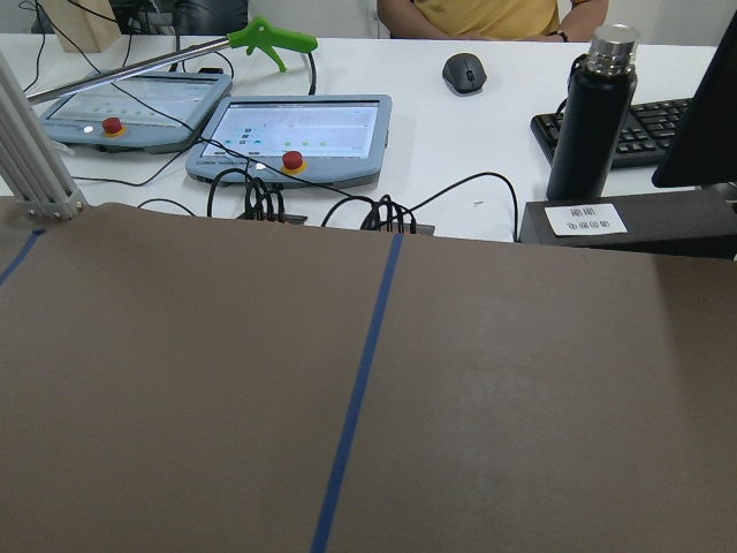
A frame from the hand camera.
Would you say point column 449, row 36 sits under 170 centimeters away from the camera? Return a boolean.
True
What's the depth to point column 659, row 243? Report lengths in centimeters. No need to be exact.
58 centimeters.
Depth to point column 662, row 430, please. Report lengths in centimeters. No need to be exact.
40 centimeters.
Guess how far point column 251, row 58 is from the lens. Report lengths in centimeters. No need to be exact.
108 centimeters.
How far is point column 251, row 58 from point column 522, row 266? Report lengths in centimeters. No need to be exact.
81 centimeters.
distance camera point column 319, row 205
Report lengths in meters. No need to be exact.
0.75 meters.
